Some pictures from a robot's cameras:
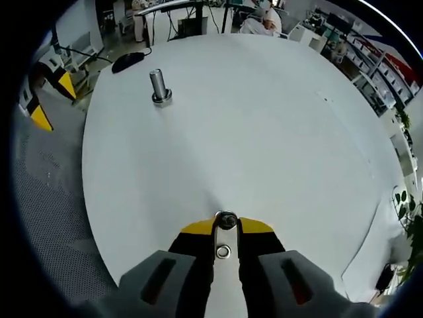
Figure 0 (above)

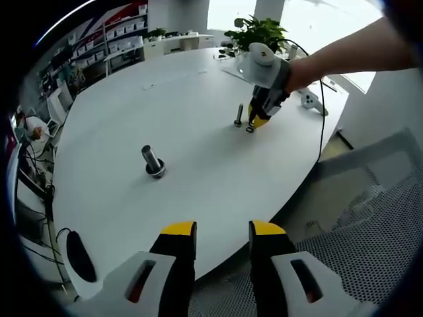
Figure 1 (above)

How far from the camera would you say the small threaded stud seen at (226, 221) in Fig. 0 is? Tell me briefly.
Roughly 12.0 cm from the viewpoint.
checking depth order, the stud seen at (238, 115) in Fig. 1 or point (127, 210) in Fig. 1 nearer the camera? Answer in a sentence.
That would be point (127, 210) in Fig. 1.
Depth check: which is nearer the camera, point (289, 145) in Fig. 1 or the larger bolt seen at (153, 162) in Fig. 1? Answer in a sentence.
The nearer one is the larger bolt seen at (153, 162) in Fig. 1.
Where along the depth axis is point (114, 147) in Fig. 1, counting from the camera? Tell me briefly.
27.6 cm, roughly.
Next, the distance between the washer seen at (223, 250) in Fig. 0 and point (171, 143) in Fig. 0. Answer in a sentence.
It comes to 16.0 cm.
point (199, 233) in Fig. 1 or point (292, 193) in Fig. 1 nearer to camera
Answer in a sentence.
The closer one is point (199, 233) in Fig. 1.
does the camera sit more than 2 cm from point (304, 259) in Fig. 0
Yes
